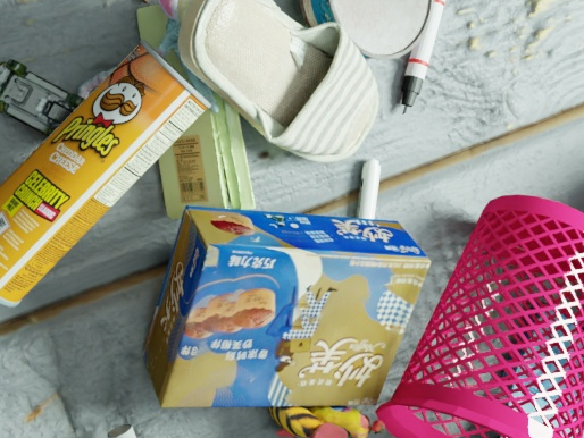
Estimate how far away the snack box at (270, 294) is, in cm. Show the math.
Endpoints: (154, 311), (414, 311)
Real size ≈ 21.8 cm
Apparent size = 414 − 154 = 260 px
Focal length ≈ 1040 px
Distance from the camera = focal length × real size ÷ apparent size = 1040 × 21.8 ÷ 260 = 87.2 cm
